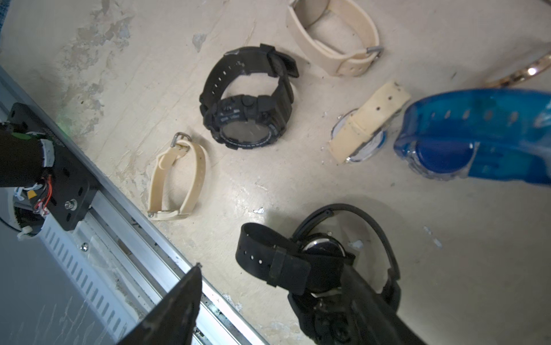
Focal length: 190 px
Query: Am I, at my fingertips, closer than 0.06 m to the black watch located at (245, 121)? Return a boolean.
Result: false
